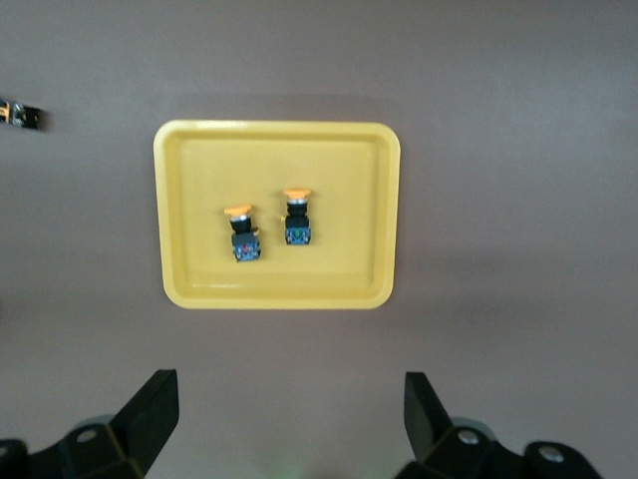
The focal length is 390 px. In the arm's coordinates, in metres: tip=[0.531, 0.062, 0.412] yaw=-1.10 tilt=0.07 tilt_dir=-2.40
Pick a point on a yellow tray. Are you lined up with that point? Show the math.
Yellow tray: pixel (213, 165)
Spot straight below the gripper: (306, 234)
Offset right in the image ≈ -0.130 m
Offset up in the image ≈ 0.099 m
Image right, in the arm's axes = (cos(yaw), sin(yaw)) = (cos(-1.10), sin(-1.10)) = (0.454, -0.891)
Image up, in the arm's axes = (-sin(yaw), cos(yaw)) = (0.891, 0.454)
Move = offset right · image right + offset up · image up = -0.130 · (0.454, -0.891) + 0.099 · (0.891, 0.454) = (0.029, 0.161) m
Goal = tip + move = (0.531, 0.062) + (0.029, 0.161) = (0.560, 0.223) m
Length of the move = √(0.029² + 0.161²) = 0.164 m
Lined up (within 0.02 m)? 0.164 ≥ 0.02, so no
